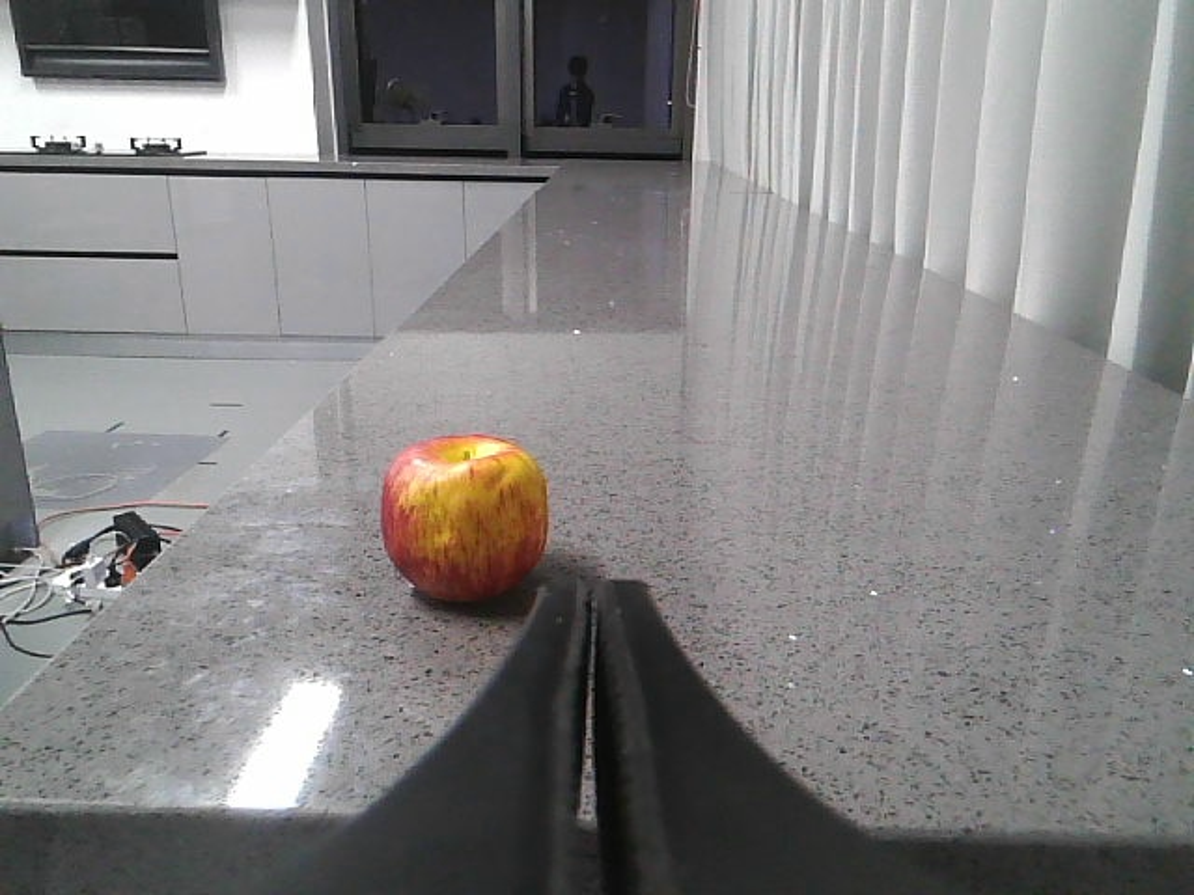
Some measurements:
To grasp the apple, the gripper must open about 70 millimeters.
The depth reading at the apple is 376 millimeters.
